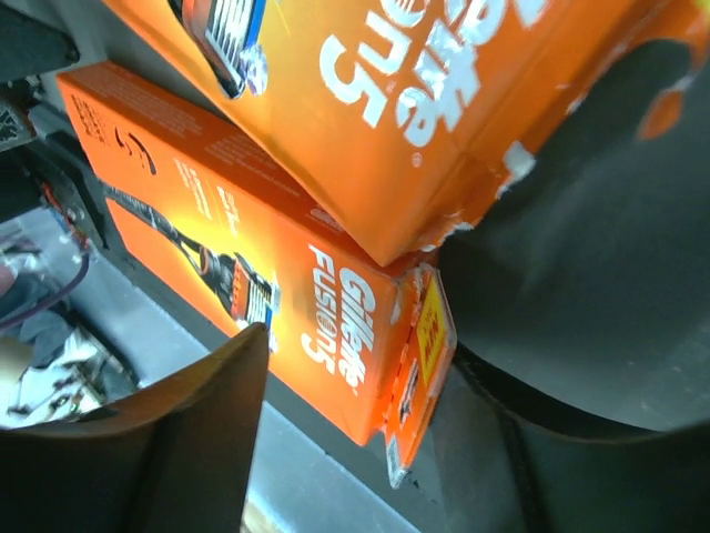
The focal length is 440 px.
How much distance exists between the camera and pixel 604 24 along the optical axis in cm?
5.3

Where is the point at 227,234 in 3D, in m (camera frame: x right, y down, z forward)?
(-0.045, -0.013, 0.156)

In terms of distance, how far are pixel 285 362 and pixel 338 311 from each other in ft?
0.203

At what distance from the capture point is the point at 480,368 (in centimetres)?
10.1

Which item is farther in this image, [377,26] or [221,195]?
[221,195]

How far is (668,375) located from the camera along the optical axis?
0.100m

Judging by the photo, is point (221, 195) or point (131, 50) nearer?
point (221, 195)

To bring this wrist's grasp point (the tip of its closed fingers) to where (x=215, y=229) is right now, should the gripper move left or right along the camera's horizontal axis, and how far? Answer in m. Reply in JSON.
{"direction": "left", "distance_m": 0.048}

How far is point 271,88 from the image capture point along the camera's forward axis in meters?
0.101

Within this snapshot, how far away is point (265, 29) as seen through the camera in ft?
0.300

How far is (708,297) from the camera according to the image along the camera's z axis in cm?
8.5

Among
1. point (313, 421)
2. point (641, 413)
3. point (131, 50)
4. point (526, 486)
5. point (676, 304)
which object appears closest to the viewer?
point (526, 486)

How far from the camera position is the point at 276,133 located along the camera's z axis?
108mm

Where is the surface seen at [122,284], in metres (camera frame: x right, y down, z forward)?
(-0.220, 0.014, 0.409)

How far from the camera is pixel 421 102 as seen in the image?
7.7 centimetres

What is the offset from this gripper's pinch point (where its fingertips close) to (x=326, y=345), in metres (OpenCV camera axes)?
(-0.006, 0.006, 0.001)

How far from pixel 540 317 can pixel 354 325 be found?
0.172 ft

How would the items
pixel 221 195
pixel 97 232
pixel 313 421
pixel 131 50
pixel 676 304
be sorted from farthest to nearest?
1. pixel 97 232
2. pixel 313 421
3. pixel 131 50
4. pixel 221 195
5. pixel 676 304

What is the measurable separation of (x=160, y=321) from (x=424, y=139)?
37.0 centimetres

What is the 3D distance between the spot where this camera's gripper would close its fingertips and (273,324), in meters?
0.037

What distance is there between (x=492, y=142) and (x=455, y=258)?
5.4 centimetres

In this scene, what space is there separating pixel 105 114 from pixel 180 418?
0.469 ft

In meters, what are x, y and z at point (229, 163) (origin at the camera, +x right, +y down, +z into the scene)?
(-0.040, -0.034, 0.137)

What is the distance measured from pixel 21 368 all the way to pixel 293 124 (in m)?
0.809

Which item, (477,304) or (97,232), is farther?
(97,232)

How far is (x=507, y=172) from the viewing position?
75mm

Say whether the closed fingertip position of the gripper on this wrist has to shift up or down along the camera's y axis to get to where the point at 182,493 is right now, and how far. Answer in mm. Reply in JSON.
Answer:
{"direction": "down", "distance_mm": 18}
